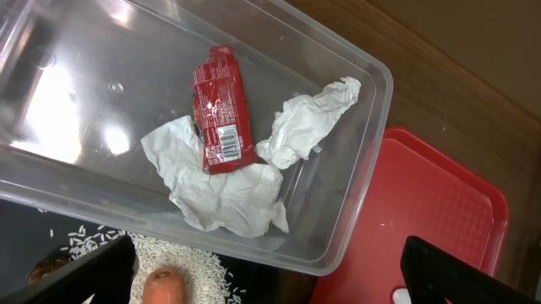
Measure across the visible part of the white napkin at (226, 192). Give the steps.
Real span ~ 16.3 cm
Endpoints: (141, 141), (287, 229)
Apparent span = sqrt((287 - 141)**2 + (229 - 141)**2) = 170 px
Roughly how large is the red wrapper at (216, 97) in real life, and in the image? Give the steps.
Real span ~ 11.2 cm
Endpoints: (209, 56), (231, 171)
Apparent span = sqrt((231 - 209)**2 + (171 - 56)**2) = 117 px
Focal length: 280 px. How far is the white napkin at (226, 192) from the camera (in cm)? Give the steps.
Distance = focal length * real span / apparent span = 280 * 16.3 / 170 = 26.8 cm
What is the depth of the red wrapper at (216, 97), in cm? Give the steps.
Distance = focal length * real span / apparent span = 280 * 11.2 / 117 = 26.8 cm
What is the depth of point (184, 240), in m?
0.186
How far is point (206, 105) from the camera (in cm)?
24.9
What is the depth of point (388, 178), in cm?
36.4
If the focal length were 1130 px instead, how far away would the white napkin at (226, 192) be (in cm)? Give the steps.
Distance = focal length * real span / apparent span = 1130 * 16.3 / 170 = 108.3 cm
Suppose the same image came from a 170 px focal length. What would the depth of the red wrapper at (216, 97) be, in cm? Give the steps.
Distance = focal length * real span / apparent span = 170 * 11.2 / 117 = 16.3 cm
